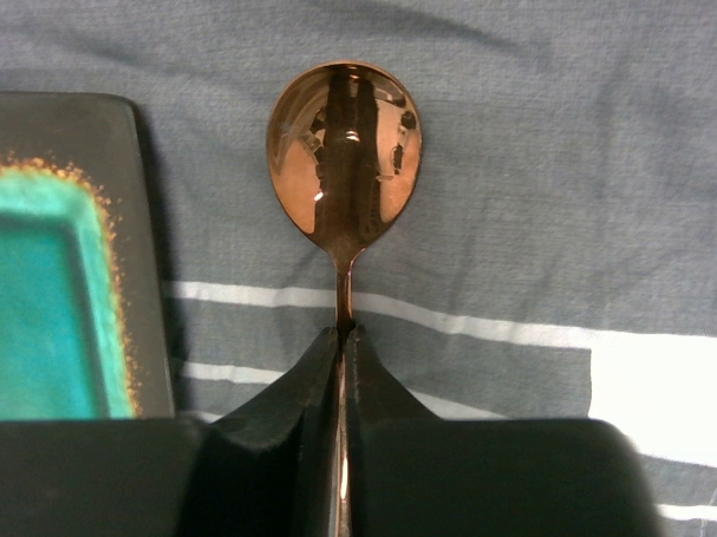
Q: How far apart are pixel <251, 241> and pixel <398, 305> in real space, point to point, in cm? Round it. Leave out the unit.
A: 5
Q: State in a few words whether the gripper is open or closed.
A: Closed, or nearly so
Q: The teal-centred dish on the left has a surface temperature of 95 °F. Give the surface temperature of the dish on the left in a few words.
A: 95 °F
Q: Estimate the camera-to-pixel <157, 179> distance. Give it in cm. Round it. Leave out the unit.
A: 14
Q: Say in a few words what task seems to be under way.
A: Picking up or placing a spoon
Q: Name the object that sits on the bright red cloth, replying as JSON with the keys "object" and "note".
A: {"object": "spoon", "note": "The cloth is grey with white markings, not bright red."}
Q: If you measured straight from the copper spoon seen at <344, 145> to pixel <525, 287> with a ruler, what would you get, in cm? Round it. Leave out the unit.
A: 6
